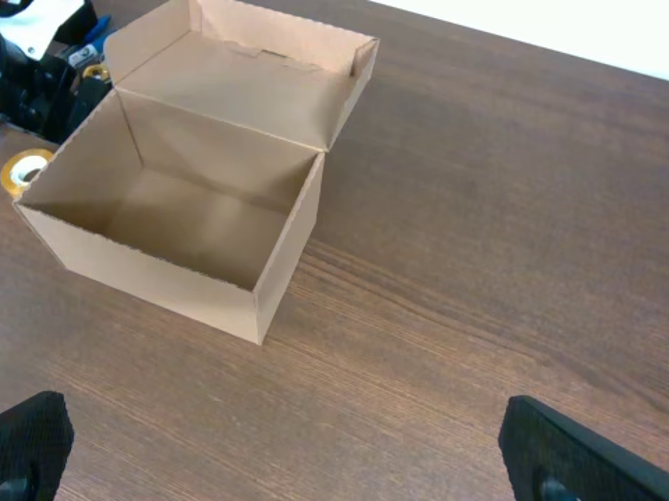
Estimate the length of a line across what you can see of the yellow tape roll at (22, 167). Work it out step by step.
Actual size: about 5.3 cm
Opposite edges: (4, 187), (42, 149)
Size in the image = sqrt((42 - 4)^2 + (187 - 149)^2) = 54 px
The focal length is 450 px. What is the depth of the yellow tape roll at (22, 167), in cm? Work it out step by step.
Depth = focal length * actual size / size in the image = 450 * 5.3 / 54 = 44.2 cm
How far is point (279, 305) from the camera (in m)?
0.396
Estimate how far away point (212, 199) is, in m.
0.450
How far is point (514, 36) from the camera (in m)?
0.582
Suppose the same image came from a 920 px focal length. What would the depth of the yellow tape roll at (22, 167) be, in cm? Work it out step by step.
Depth = focal length * actual size / size in the image = 920 * 5.3 / 54 = 90.3 cm
